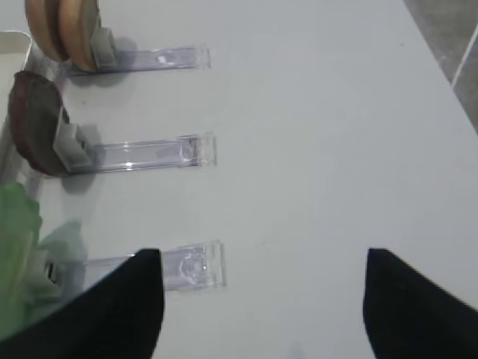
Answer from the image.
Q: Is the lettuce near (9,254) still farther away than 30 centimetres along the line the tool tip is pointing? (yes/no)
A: no
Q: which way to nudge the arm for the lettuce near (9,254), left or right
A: Pretty sure it's left.
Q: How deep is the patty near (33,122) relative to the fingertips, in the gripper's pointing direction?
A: About 22.6 centimetres.
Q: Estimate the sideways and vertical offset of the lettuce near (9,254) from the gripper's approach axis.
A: Move 17.2 centimetres to the left and 7.7 centimetres down.
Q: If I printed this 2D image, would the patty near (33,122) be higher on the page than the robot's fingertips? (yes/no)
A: Yes.
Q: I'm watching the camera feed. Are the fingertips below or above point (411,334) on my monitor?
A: The fingertips appear above point (411,334) in the camera image.
